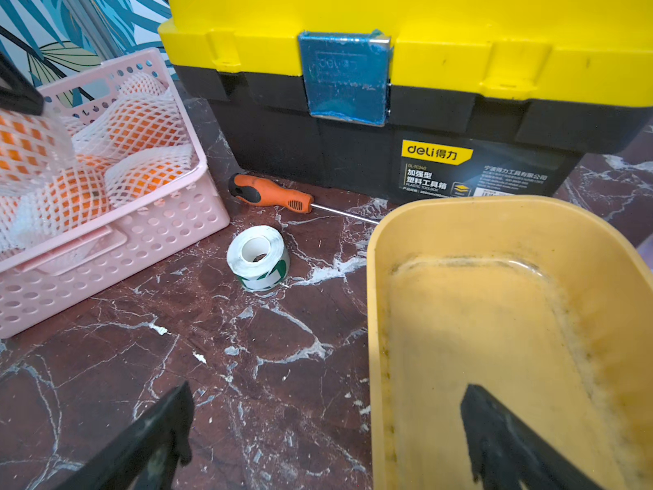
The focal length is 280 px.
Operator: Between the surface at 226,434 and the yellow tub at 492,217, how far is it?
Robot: 9.9 in
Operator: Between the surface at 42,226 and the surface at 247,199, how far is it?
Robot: 7.5 in
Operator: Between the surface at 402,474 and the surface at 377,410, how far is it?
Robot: 2.7 in
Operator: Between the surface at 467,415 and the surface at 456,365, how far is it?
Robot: 4.9 in
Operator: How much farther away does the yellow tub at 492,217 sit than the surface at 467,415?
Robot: 4.9 in
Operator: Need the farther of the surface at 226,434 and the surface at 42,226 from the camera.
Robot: the surface at 42,226
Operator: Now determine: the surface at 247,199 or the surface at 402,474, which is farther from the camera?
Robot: the surface at 247,199
